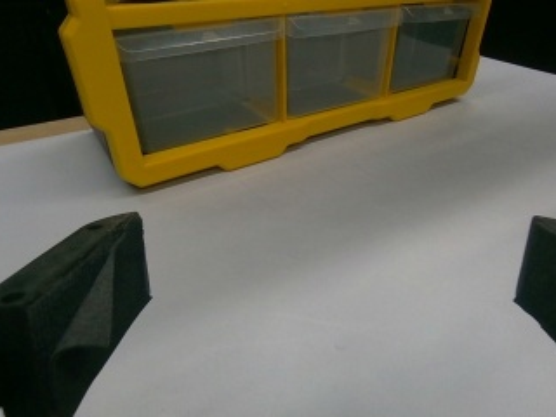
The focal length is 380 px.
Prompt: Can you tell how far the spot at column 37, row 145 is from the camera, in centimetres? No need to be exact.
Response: Approximately 35 cm.

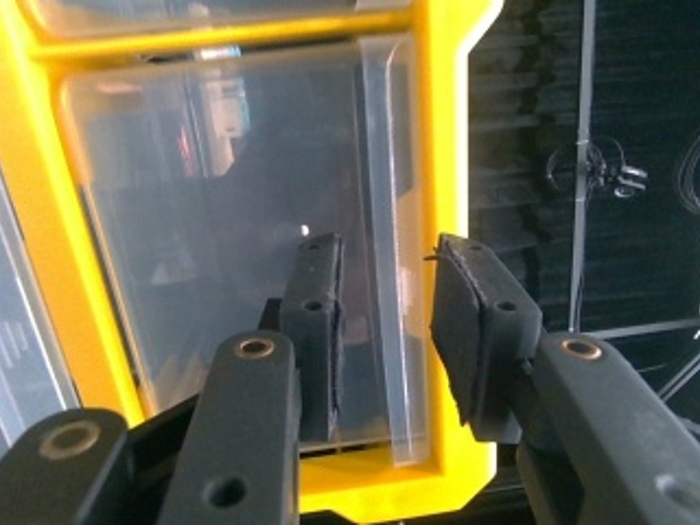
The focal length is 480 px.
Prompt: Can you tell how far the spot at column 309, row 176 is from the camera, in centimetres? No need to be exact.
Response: Approximately 10 cm.

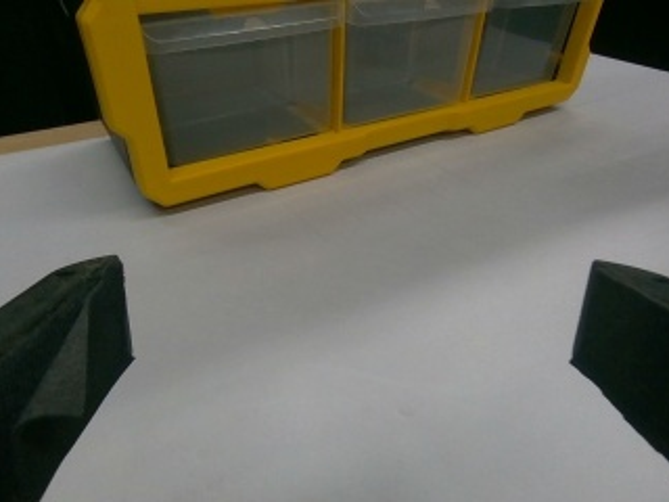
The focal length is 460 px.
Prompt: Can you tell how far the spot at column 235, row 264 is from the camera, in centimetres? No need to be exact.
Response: Approximately 24 cm.

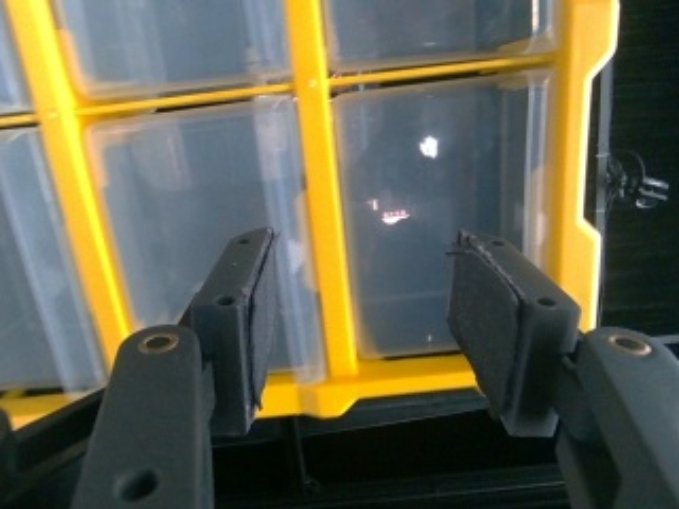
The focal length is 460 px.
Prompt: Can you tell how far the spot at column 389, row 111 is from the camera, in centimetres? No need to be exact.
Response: Approximately 18 cm.

